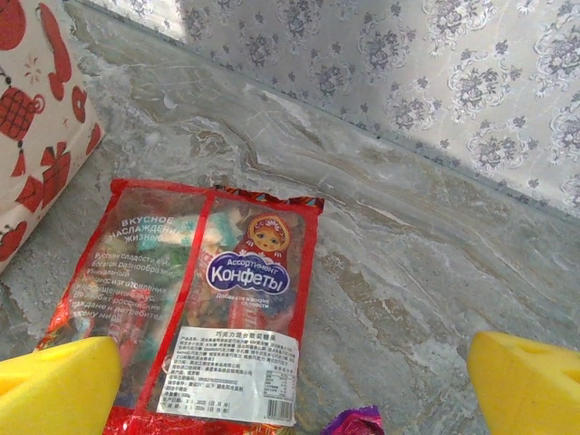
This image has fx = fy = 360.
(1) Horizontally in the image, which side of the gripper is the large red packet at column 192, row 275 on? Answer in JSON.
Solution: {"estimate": "left"}
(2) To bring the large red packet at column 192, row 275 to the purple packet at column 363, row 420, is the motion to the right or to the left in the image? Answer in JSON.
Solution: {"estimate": "right"}
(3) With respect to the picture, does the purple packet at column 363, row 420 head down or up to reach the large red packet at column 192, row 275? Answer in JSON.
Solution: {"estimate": "up"}
